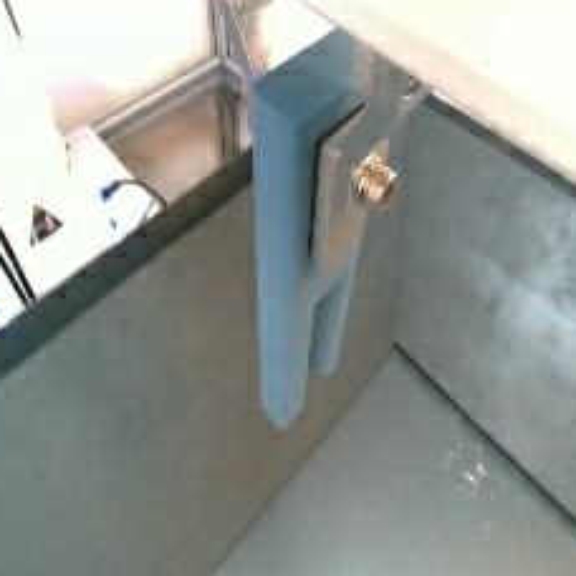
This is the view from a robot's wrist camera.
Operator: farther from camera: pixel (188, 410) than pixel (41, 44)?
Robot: No.
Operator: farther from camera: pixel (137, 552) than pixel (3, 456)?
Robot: Yes.
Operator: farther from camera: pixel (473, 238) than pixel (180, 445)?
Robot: Yes.
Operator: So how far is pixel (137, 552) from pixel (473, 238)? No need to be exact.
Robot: 409 millimeters.
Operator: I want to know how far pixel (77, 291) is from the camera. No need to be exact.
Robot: 302 millimeters.
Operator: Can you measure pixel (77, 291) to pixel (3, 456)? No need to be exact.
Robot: 98 millimeters.
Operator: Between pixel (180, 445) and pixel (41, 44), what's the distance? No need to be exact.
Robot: 591 millimeters.
